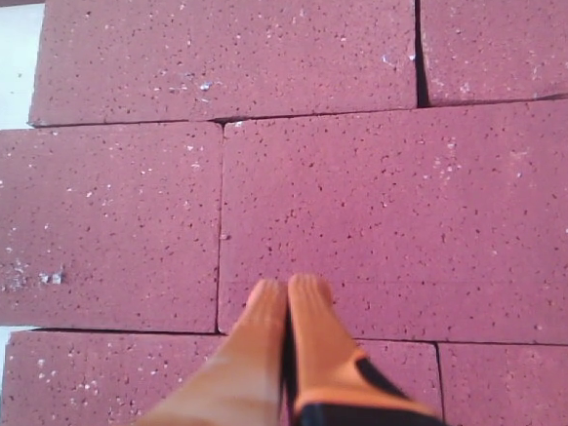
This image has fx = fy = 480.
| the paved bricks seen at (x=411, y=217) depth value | 24.9 cm |
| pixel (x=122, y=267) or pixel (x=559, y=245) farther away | pixel (x=122, y=267) |
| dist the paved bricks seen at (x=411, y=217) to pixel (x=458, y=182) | 3.0 cm |
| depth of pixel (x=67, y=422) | 27.1 cm |
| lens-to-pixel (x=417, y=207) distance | 24.9 cm |
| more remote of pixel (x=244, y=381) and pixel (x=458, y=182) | pixel (x=458, y=182) |
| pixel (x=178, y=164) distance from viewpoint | 28.2 cm |
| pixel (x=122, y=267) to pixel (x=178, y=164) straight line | 6.7 cm |
